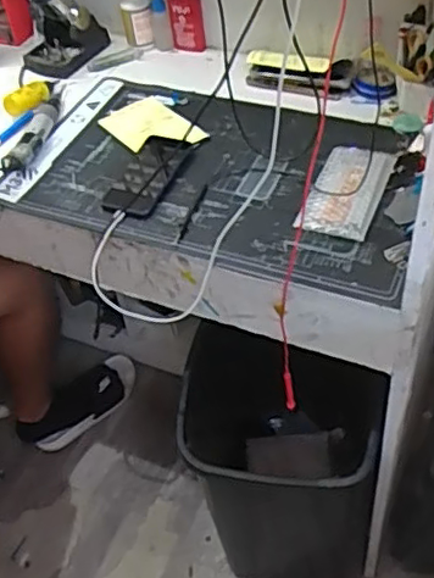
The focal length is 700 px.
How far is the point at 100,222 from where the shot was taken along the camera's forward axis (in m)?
0.922

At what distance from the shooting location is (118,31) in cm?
121.3

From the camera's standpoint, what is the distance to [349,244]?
2.838 ft

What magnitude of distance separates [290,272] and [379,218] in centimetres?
13.4

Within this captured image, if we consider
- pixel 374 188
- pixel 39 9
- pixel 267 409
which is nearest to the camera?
pixel 374 188

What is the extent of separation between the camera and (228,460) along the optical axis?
151.8cm

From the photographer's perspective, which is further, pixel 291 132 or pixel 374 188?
pixel 291 132

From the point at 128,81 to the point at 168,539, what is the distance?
2.999 feet

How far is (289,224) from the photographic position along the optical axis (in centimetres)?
87.9

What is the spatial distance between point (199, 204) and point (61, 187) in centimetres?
20.2

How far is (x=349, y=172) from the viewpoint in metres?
0.933

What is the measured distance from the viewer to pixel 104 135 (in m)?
1.051

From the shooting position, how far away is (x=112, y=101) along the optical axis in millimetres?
1102

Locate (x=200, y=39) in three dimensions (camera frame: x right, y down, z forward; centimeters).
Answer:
(-2.9, -43.0, 118.4)

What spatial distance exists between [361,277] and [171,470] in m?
0.825

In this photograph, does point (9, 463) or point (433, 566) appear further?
point (9, 463)

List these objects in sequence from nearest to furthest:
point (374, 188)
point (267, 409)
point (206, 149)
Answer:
point (374, 188)
point (206, 149)
point (267, 409)

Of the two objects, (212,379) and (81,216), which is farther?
(212,379)

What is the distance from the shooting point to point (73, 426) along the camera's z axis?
1600mm

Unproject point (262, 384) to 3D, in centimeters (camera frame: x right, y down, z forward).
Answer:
(9.7, 20.1, 150.7)

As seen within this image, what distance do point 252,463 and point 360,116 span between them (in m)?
0.790

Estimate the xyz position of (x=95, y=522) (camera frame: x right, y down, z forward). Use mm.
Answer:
(-250, 480, 1508)

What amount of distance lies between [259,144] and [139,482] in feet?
2.736
